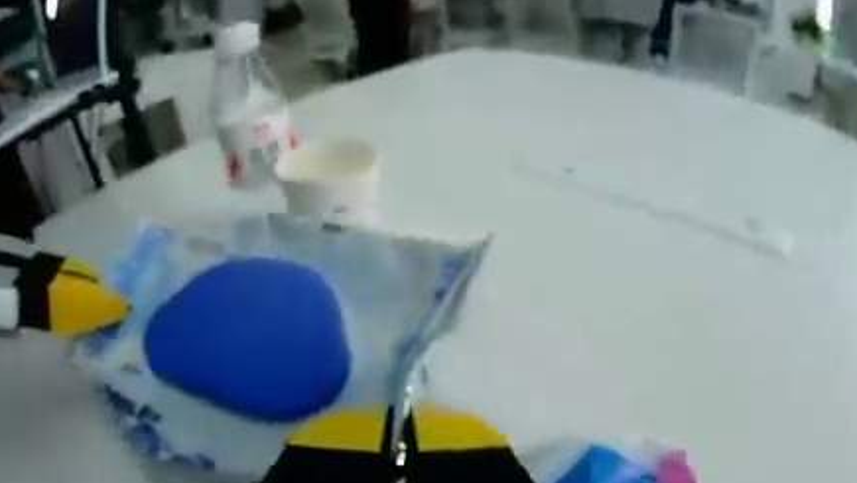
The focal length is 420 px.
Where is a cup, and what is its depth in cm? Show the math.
Position in the image: (326, 178)
Endpoints: (280, 182), (377, 182)
Size in pixels = 377 - 280 = 97 px
Physical size: about 6.1 cm
Depth = focal length * physical size / size in pixels = 420 * 6.1 / 97 = 26.4 cm
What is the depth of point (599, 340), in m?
0.217
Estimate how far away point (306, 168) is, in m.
0.275
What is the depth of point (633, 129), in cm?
47.8
